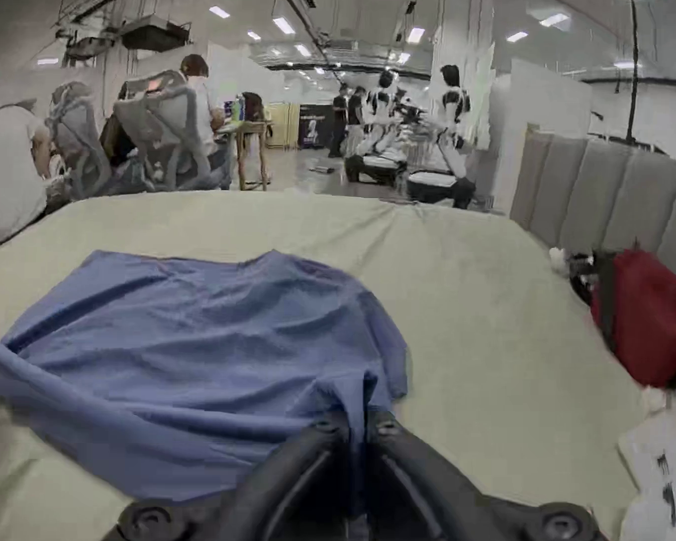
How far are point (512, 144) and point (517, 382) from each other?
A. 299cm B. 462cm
A
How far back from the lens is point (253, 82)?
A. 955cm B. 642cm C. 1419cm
B
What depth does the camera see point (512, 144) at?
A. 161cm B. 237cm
B
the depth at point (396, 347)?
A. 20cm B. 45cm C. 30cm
C
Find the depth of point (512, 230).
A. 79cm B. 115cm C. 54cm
A
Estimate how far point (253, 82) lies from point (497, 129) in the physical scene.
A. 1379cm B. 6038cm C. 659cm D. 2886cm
C
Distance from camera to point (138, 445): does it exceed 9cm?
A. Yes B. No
A
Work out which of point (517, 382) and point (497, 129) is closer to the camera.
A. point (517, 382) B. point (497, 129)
A
